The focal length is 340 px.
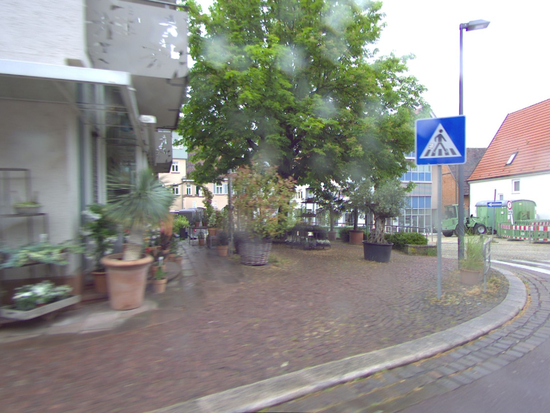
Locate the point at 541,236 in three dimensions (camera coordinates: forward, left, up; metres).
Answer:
(19.90, -15.69, -1.72)

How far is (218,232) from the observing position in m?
9.04

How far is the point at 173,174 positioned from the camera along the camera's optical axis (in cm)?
4610

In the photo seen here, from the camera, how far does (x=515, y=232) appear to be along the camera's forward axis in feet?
71.1

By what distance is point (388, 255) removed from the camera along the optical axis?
10956 mm

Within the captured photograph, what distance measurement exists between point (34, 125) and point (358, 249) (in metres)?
10.5

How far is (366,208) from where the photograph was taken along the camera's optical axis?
1119 centimetres

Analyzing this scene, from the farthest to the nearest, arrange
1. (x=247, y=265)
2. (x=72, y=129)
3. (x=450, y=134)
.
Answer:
1. (x=247, y=265)
2. (x=450, y=134)
3. (x=72, y=129)

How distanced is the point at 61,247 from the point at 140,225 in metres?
0.93

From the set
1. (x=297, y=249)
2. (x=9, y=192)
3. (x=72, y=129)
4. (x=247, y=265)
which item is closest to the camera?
(x=9, y=192)

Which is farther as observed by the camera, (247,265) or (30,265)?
(247,265)

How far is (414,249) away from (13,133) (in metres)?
12.5

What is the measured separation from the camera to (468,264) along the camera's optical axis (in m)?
7.00

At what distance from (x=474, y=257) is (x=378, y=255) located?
323cm

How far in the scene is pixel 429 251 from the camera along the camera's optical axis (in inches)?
511

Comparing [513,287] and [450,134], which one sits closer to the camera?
[450,134]

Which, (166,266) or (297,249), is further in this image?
(297,249)

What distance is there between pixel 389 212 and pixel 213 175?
22.0 ft

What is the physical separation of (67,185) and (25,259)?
3.69 feet

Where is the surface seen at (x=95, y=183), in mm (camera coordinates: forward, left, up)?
(6626, 3516, 421)

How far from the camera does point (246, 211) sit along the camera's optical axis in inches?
301

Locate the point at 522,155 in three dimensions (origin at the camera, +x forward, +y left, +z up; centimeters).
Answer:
(3048, -2233, 440)

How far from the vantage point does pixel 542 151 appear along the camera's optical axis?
28.3 m
